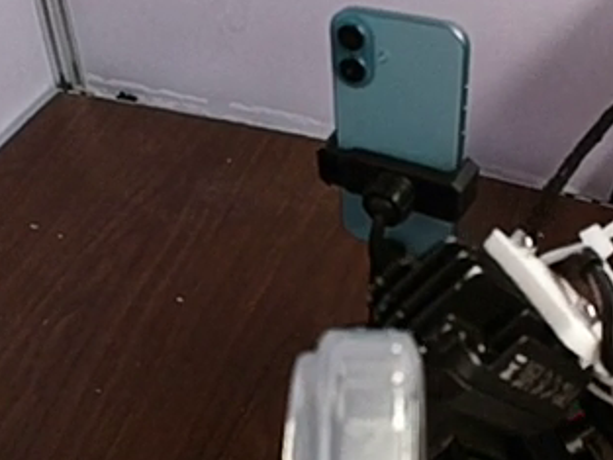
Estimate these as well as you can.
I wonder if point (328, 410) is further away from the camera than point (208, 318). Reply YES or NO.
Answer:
NO.
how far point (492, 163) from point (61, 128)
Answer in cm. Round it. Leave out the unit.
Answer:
50
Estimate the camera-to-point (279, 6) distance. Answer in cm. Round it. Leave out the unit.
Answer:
69
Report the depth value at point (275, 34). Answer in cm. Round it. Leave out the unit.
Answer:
72
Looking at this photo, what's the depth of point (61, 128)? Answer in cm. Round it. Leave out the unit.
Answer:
74
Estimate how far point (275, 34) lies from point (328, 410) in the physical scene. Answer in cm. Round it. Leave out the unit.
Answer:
70
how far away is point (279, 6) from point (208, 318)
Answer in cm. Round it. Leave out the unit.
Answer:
36
